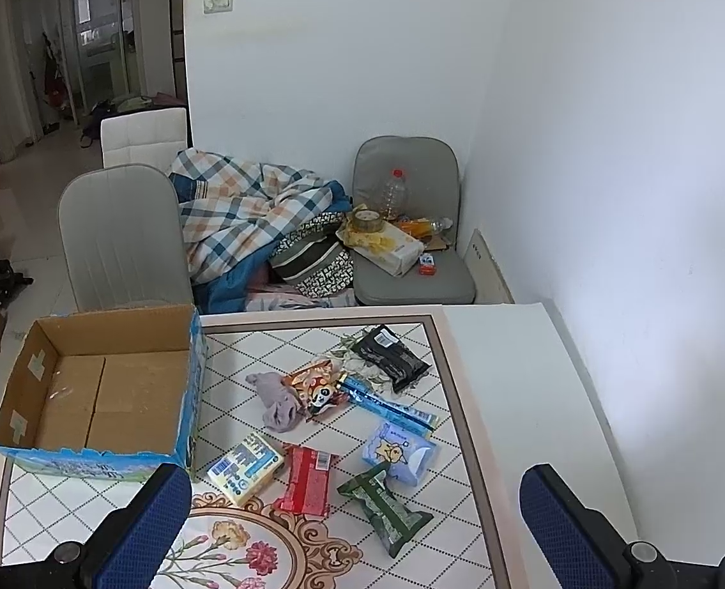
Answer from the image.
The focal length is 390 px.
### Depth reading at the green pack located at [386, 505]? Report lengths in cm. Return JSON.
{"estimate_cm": 43.4}

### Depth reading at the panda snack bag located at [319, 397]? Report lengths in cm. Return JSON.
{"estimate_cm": 53.8}

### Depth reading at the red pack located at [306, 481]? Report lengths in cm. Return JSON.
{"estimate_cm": 46.2}

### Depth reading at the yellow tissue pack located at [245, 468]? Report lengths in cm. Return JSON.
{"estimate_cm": 44.9}

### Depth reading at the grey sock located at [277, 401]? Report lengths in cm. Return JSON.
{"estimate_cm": 52.8}

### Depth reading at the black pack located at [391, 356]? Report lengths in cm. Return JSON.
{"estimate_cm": 63.7}

